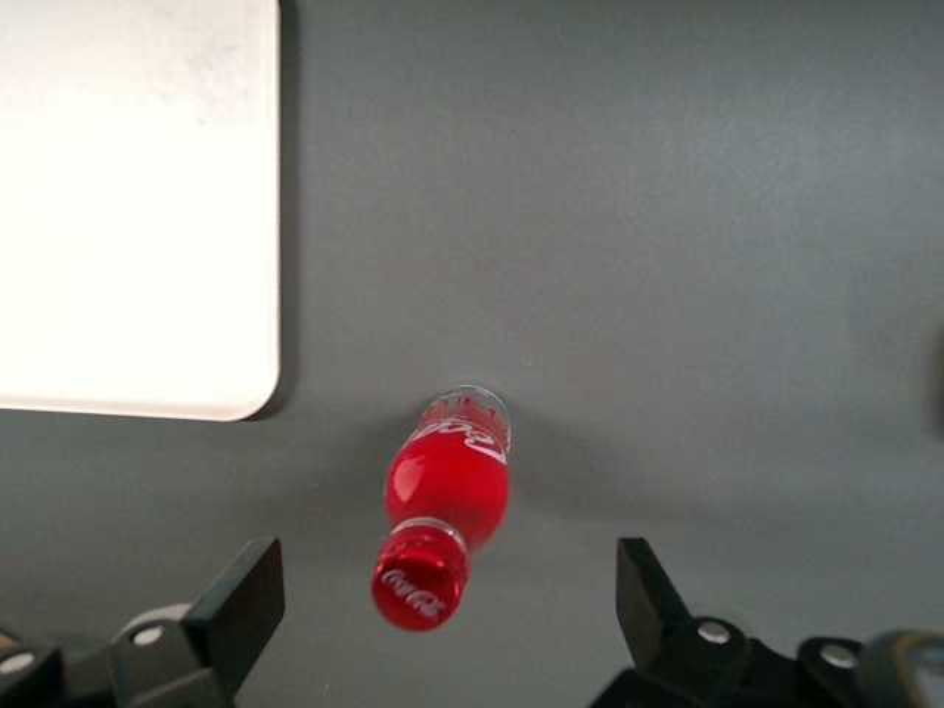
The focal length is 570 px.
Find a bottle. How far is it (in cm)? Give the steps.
Location: (447, 480)
Opposite edges: (385, 500), (502, 516)
Size in the image = sqrt((502 - 385)**2 + (516 - 500)**2) = 118 px
Physical size ~ 4.6 cm
Distance = focal length * physical size / size in the image = 570 * 4.6 / 118 = 22.2 cm
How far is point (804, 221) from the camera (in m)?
0.322
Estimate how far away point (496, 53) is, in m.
0.316
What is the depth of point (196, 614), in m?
0.108
